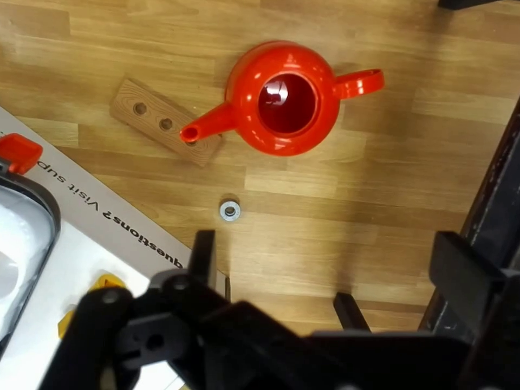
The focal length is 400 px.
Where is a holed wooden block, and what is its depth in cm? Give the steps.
Location: (154, 116)
Endpoints: (116, 93), (215, 152)
Apparent span = √((215 − 116)² + (152 − 93)²) = 115 px
Real span ≈ 11.6 cm
Distance from the camera = focal length × real span / apparent span = 400 × 11.6 / 115 = 40.3 cm
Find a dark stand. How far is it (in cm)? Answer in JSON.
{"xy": [511, 179], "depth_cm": 23.8}
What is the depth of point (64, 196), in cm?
36.8
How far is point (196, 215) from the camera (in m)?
0.457
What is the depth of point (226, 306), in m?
0.099
